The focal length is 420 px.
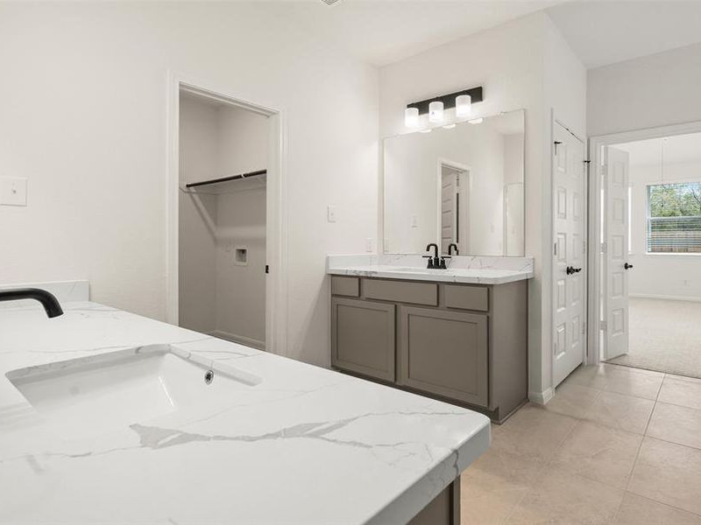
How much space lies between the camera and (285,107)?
2839 mm

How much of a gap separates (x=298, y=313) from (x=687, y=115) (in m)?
3.24

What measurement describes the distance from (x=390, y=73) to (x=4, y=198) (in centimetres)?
275

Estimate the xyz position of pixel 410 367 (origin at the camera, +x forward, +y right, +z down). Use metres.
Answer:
(2.72, 0.39, 0.68)

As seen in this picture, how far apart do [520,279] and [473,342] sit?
52cm

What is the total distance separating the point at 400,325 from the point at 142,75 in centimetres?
200

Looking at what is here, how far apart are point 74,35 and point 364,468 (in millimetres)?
2258

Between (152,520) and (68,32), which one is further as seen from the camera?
(68,32)

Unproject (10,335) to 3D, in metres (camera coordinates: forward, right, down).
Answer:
(1.24, -0.93, 0.20)

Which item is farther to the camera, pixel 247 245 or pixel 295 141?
pixel 247 245

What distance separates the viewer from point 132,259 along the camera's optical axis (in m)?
2.15

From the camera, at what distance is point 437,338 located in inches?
101

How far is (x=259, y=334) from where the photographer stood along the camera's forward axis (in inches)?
157

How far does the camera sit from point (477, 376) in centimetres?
238

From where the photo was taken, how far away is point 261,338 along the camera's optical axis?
3967 millimetres

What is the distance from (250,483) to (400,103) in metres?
3.37

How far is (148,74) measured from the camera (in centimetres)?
217

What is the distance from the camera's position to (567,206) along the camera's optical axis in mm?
3015

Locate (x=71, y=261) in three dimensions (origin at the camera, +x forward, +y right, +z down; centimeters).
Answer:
(196, -122, -1)

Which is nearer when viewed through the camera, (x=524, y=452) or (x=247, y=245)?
(x=524, y=452)

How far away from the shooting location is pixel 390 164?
347 cm

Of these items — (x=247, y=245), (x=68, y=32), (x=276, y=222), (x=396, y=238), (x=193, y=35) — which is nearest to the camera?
(x=68, y=32)

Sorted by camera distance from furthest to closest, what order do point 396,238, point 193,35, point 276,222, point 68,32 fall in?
point 396,238, point 276,222, point 193,35, point 68,32
